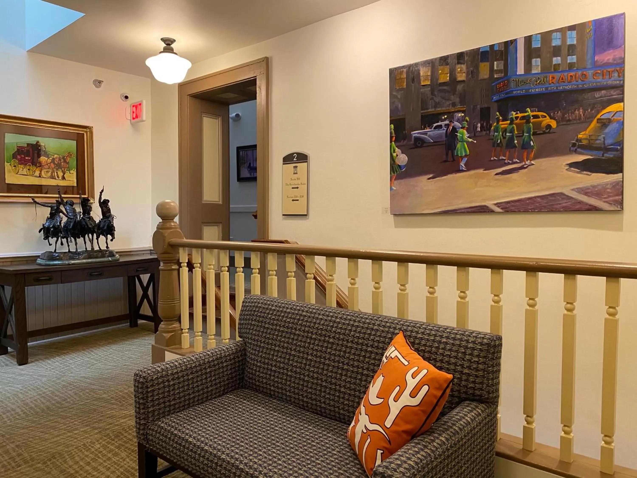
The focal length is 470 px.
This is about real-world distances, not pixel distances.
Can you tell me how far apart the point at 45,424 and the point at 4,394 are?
708 millimetres

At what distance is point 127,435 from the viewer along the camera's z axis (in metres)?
2.62

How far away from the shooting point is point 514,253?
2.75 metres

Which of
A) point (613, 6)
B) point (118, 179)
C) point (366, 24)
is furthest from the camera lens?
point (118, 179)

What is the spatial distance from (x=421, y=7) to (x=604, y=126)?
1415 millimetres

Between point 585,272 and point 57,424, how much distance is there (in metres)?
2.86

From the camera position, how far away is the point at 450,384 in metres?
1.43

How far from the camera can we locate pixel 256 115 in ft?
19.8

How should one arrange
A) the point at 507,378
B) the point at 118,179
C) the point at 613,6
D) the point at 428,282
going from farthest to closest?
the point at 118,179
the point at 507,378
the point at 613,6
the point at 428,282

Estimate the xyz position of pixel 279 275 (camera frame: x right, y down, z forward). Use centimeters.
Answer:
(-28, 26, 344)

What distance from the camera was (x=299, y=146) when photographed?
383 cm

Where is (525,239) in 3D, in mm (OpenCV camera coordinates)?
(1188, 2, 2707)

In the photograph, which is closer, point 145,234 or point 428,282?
point 428,282

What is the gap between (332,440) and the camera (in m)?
1.67

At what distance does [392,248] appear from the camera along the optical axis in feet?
10.9

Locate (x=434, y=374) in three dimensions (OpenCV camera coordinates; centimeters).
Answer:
(35, 41, 144)

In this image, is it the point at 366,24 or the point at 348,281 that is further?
the point at 366,24

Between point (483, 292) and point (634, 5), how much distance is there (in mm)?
1678

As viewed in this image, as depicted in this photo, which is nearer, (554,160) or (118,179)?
(554,160)

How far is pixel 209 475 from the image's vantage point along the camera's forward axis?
1644 mm

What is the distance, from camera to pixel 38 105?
4406 mm

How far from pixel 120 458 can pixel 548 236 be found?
255 centimetres

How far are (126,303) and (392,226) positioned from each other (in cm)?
333
